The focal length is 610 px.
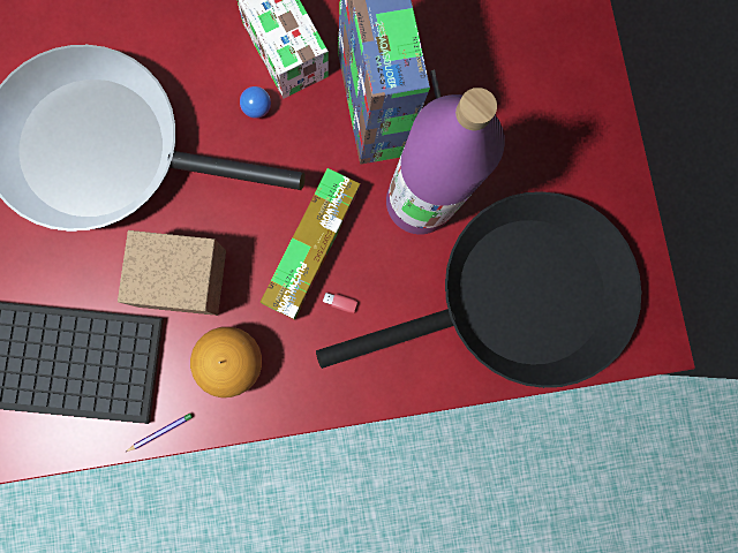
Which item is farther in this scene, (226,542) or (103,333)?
(226,542)

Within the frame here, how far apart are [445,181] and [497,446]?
97.7 cm

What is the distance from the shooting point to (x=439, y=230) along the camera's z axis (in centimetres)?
80.1

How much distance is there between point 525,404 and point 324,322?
31.14 inches

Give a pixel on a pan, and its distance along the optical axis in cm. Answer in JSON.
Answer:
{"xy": [90, 139], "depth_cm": 78.0}

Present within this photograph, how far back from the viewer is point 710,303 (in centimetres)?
74.9

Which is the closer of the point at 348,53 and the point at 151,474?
the point at 348,53

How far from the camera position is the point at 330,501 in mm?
1353

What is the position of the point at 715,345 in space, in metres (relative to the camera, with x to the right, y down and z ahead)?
(0.413, 0.082, 0.753)

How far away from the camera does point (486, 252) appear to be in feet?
2.62

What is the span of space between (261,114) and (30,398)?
452 mm

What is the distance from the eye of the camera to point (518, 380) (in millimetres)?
738

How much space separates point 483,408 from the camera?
4.602 ft

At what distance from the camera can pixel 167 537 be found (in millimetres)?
1319

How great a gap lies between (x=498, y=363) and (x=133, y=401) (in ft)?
1.47

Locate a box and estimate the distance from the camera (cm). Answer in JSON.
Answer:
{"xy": [381, 74], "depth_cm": 59.7}

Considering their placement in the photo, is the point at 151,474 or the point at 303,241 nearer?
the point at 303,241

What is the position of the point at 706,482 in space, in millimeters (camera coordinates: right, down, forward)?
(756, 462, 1417)

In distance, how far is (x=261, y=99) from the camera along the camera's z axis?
76.9 centimetres
